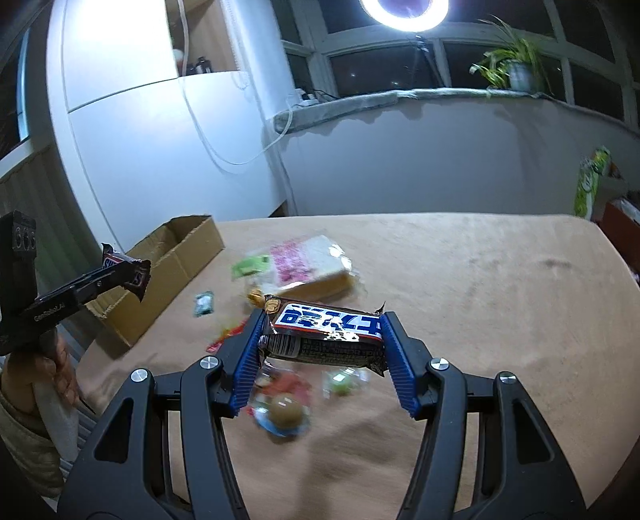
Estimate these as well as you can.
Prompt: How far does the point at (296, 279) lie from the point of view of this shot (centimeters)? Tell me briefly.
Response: The point at (296, 279) sits 24.8 cm from the camera.

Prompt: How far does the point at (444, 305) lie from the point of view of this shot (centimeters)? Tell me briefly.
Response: The point at (444, 305) sits 21.0 cm from the camera.

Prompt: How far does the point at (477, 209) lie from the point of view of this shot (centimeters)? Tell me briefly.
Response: The point at (477, 209) sits 66.8 cm from the camera.

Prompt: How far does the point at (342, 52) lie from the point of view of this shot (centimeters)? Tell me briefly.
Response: The point at (342, 52) sits 109.0 cm from the camera.

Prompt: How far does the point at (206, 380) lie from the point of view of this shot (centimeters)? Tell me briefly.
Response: The point at (206, 380) sits 6.1 cm from the camera.

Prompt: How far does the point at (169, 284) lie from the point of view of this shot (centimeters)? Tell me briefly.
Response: The point at (169, 284) sits 31.4 cm from the camera.

